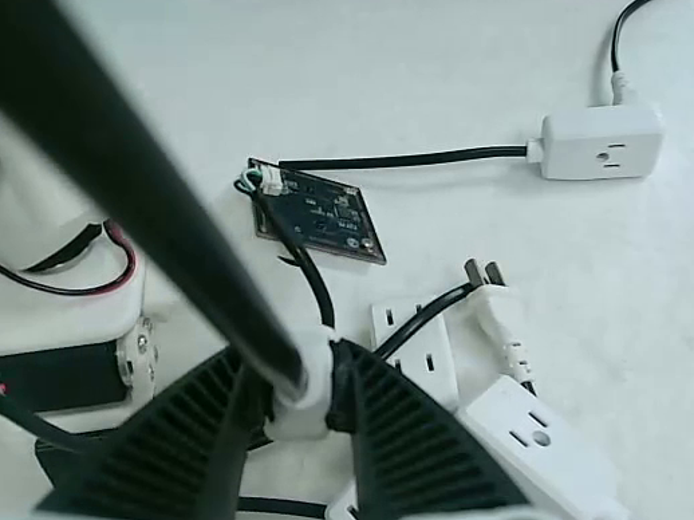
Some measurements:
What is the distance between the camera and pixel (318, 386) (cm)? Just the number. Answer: 11.6
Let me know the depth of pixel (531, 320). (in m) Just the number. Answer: 0.247
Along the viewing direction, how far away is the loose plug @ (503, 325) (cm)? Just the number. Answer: 23.7
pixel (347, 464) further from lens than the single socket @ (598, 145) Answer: nope
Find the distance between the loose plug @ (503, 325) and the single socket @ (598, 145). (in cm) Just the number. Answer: 9.7
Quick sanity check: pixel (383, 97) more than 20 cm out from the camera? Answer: yep
